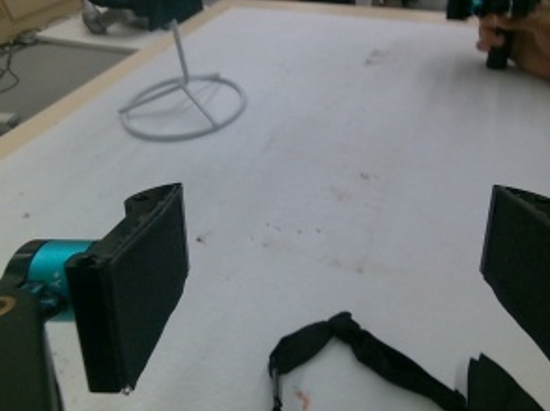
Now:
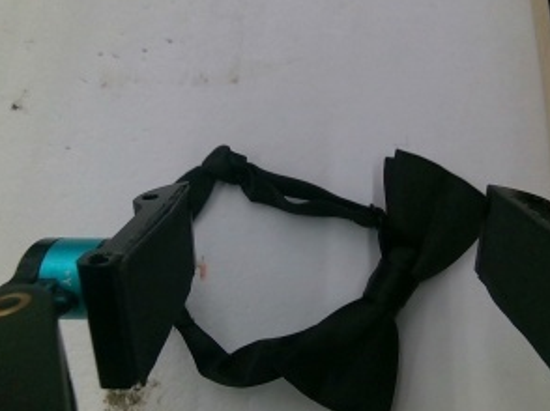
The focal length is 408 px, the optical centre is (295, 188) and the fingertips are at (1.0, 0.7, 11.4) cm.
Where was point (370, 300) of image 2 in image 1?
out of view
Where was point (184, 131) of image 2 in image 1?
[316, 293]
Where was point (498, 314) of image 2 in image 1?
out of view
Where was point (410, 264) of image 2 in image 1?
out of view
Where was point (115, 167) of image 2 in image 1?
[258, 302]
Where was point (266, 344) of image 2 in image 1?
out of view
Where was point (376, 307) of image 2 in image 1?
out of view
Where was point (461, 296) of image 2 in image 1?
out of view
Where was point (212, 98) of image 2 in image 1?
[341, 277]
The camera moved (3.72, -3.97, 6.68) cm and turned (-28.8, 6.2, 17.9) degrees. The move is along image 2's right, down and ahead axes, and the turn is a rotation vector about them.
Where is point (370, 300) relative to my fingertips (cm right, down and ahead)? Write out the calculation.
Same point in image 1: out of view, so can't triangulate
Estimated depth: about 15.0 cm
Right of the camera = (x - centre x) * depth / focal length = (370 - 295) * 15.0 / 408 = 2.8 cm
Down from the camera = (y - centre y) * depth / focal length = (300 - 188) * 15.0 / 408 = 4.1 cm
Offset = (right, down, depth) - fingertips = (2.8, 4.1, 15.0) - (1.0, 0.7, 11.4) = (1.8, 3.4, 3.6) cm
Between the fingers? no
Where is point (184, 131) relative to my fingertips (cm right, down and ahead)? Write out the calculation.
Same point in image 1: (316, 293)
Lens distortion: small
With the camera's turn undone = (316, 293) rotated by (28.8, -6.2, -17.9) degrees = (270, 82)
Shift in x = 270 - 184 = 86 px
Pixels from centre = 270 - 295 = -25 px
Depth = (focal length * move right - pixels from centre * move ahead) / shift = (408 * 3.72 - (-25) * 6.68) / 86 = (1517.76 - (-167)) / 86 = 1684.76 / 86 = 19.6 cm
Right of the camera = (x - centre x) * depth / focal length = (184 - 295) * 19.6 / 408 = -5.3 cm
Down from the camera = (y - centre y) * depth / focal length = (131 - 188) * 19.6 / 408 = -2.7 cm
Offset = (right, down, depth) - fingertips = (-5.3, -2.7, 19.6) - (1.0, 0.7, 11.4) = (-6.3, -3.4, 8.2) cm
Between the fingers? no
